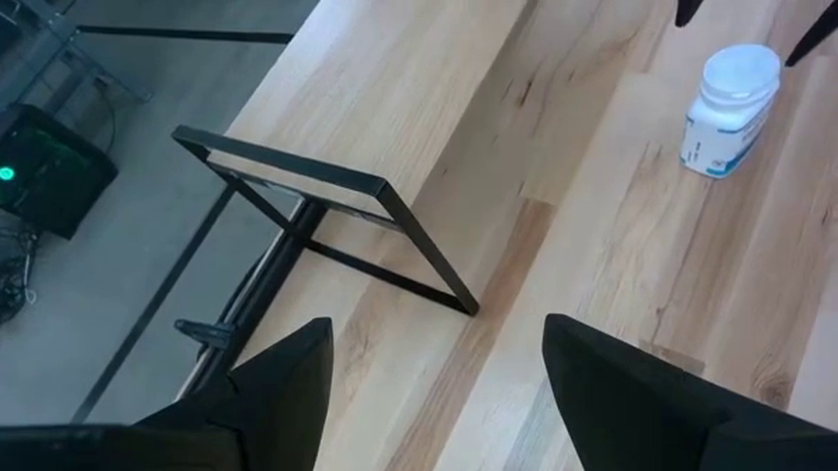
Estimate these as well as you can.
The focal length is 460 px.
The axial distance from the jaws to the bottle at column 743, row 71 is 20.7 centimeters.
Pointing the fingers straight at the bottle calls for a shift of 20.5 centimeters right and 6.9 centimeters up.
